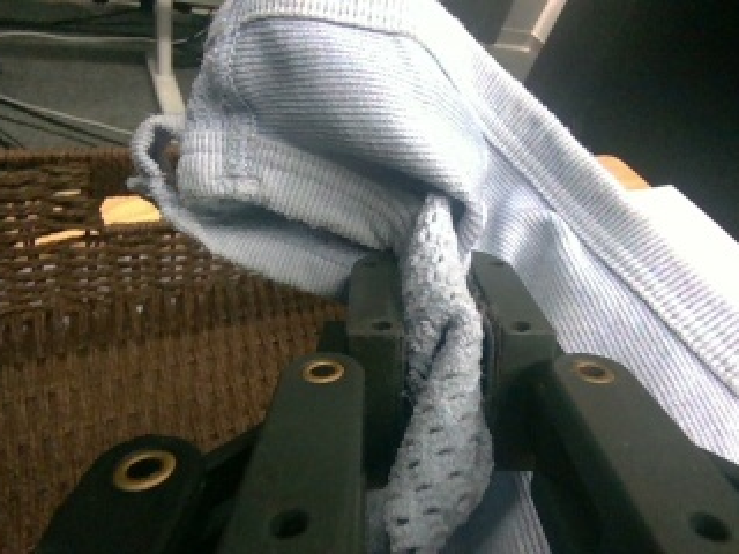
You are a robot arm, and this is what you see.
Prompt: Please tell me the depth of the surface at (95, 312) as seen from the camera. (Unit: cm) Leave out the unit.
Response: 32.0

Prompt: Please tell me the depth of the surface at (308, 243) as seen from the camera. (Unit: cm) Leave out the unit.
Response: 11.2

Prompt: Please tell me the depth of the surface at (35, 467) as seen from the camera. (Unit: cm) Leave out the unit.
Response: 25.5

